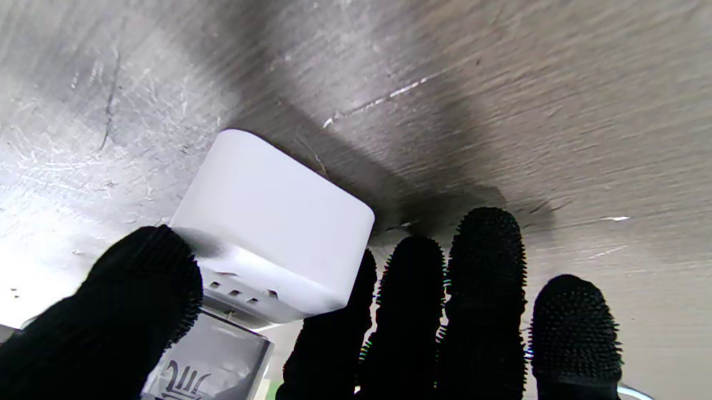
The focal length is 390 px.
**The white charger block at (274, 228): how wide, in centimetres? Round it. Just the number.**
4

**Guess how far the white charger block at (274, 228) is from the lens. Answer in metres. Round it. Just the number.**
0.09

